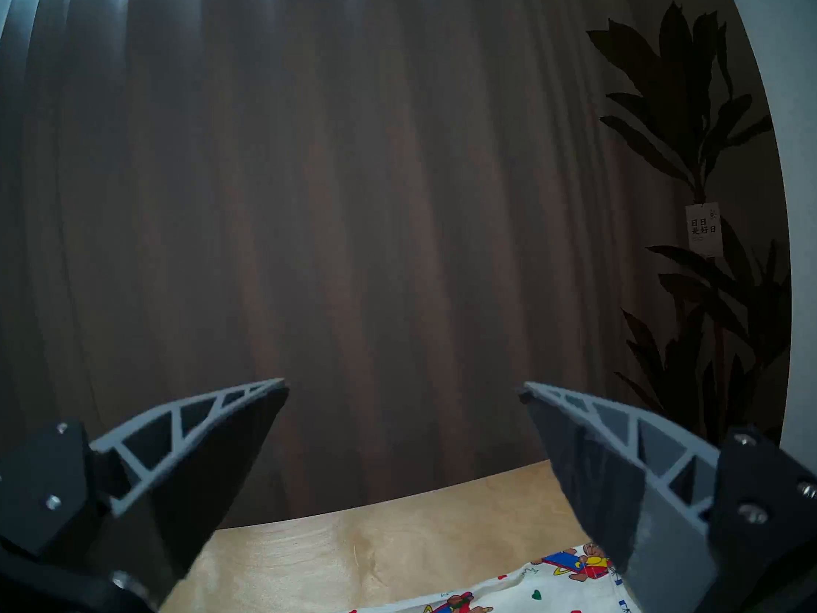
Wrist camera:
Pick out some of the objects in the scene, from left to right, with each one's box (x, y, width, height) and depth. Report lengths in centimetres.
- green leafy plant: [588, 2, 202, 442]; 71.6 cm
- white paper tag: [686, 202, 37, 54]; 73.8 cm

